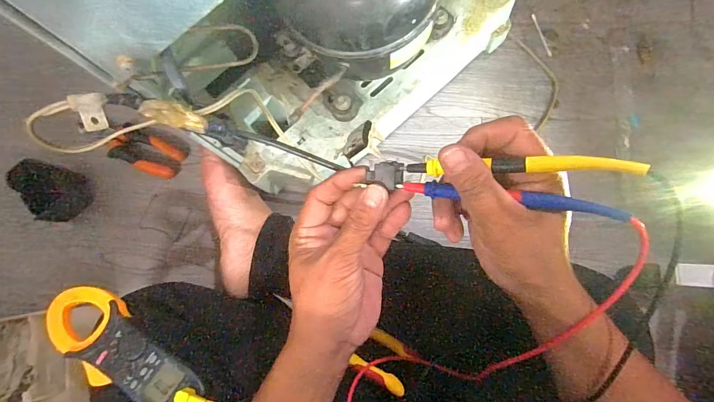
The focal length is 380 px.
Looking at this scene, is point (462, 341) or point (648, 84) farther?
point (648, 84)

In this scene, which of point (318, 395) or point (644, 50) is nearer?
point (318, 395)

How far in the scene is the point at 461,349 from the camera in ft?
1.352

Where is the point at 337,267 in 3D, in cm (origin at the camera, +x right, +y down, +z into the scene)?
(-1.4, 4.7, 27.1)

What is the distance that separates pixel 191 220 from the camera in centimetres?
56.9

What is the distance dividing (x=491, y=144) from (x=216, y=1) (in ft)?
0.690

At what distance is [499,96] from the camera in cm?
55.2

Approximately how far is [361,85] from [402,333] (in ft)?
1.027

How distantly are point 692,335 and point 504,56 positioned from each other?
43.2 centimetres

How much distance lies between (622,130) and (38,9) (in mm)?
621

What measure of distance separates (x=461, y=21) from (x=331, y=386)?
1.475ft

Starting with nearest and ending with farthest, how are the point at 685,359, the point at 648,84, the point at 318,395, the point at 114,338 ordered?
the point at 318,395, the point at 114,338, the point at 685,359, the point at 648,84

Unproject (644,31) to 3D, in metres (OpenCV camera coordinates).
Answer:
(0.410, -0.242, 0.549)

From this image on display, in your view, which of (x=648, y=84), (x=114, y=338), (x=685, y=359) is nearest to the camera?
(x=114, y=338)

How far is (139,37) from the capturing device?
0.799 feet

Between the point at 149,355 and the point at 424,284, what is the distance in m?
0.293

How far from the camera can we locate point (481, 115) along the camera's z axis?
0.554 meters

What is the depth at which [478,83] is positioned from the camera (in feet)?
1.824

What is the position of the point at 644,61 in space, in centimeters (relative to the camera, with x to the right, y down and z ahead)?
(40.3, -19.5, 53.9)

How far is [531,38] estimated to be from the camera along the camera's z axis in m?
0.568

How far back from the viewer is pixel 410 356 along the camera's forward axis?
17.02 inches

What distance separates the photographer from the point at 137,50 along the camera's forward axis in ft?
0.815

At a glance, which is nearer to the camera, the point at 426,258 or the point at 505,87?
the point at 426,258
